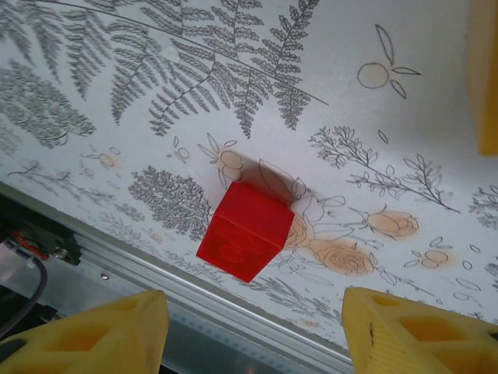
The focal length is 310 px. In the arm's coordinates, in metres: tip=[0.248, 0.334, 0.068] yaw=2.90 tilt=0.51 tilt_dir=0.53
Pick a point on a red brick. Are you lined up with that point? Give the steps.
Red brick: pixel (245, 230)
Spot straight below the gripper: (300, 185)
Error right in the image ≈ -0.016 m
Error up in the image ≈ -0.009 m
Image right, in the arm's axes = (cos(yaw), sin(yaw)) = (cos(2.90), sin(2.90)) = (-0.971, 0.239)
Image up, in the arm's axes = (-sin(yaw), cos(yaw)) = (-0.239, -0.971)
Move = error right · image right + error up · image up = -0.016 · (-0.971, 0.239) + (-0.009) · (-0.239, -0.971) = (0.018, 0.005) m
Goal = tip + move = (0.248, 0.334) + (0.018, 0.005) = (0.266, 0.339) m
Length of the move = √(0.018² + 0.005²) = 0.019 m
Lined up (within 0.02 m)? 0.019 < 0.02, so yes
